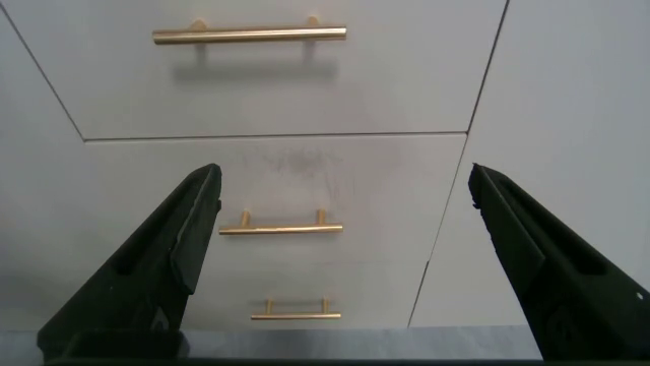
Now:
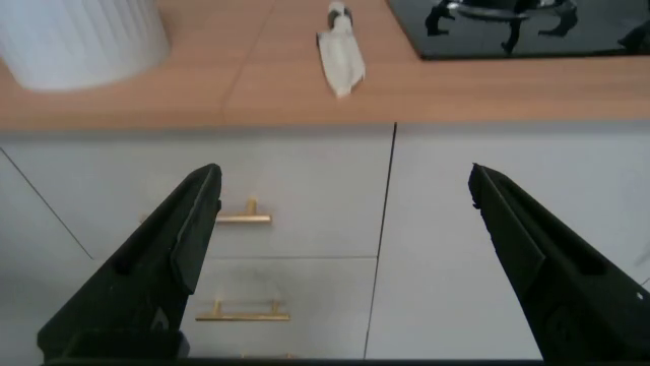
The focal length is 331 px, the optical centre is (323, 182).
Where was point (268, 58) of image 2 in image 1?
out of view
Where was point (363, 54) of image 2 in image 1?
out of view
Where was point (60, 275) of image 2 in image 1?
[31, 181]
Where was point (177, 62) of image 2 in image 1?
out of view
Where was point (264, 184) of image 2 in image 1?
out of view
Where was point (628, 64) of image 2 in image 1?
out of view
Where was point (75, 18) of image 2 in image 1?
out of view
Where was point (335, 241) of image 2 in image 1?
[412, 118]
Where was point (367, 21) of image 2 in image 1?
out of view
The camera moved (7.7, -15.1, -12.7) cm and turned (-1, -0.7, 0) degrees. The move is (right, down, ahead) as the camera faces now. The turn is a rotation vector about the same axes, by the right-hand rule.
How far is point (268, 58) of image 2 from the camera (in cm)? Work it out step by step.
Match in image 1: out of view, so can't triangulate
Depth ≈ 37.6 cm
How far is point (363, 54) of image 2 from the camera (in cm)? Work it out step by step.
Match in image 1: out of view, so can't triangulate
Depth ≈ 38.0 cm
